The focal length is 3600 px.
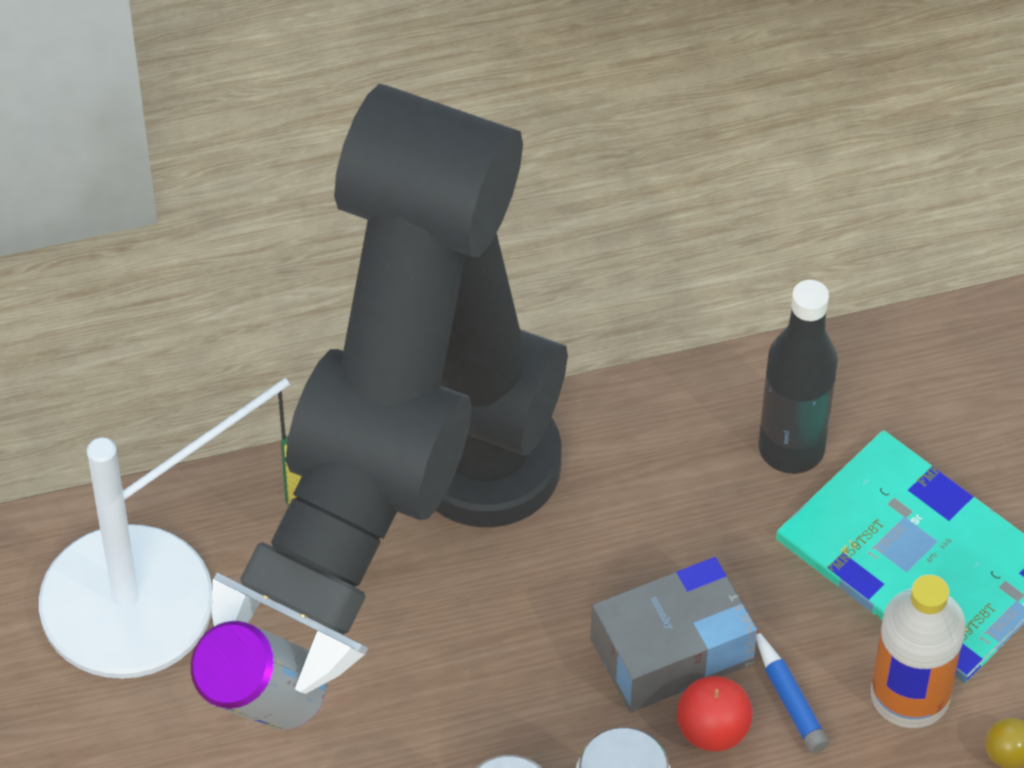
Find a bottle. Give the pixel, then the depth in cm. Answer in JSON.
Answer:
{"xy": [918, 654], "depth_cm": 295.5}

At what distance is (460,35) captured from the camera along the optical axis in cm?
445.0

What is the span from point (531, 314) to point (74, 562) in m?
1.183

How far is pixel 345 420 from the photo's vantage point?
269.1cm

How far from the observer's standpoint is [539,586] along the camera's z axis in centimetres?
313.0

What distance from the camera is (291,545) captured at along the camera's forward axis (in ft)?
8.850

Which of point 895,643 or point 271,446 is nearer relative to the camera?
point 895,643

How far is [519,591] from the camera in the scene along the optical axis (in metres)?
3.127

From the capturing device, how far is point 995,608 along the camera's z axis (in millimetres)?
3104

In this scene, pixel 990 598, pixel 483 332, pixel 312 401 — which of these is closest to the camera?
pixel 312 401

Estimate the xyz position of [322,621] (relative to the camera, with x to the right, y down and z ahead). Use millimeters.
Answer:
(-142, 177, 2693)

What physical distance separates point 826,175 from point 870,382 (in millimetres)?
1107

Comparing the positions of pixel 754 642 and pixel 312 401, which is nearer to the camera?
pixel 312 401

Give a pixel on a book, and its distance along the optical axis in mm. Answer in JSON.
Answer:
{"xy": [911, 537], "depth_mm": 3144}

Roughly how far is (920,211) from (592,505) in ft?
4.061

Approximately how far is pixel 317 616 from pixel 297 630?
414 mm

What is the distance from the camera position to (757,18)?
4467mm

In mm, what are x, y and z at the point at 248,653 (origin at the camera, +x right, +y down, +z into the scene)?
(-195, 199, 2662)

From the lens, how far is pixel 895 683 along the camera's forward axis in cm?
300.4
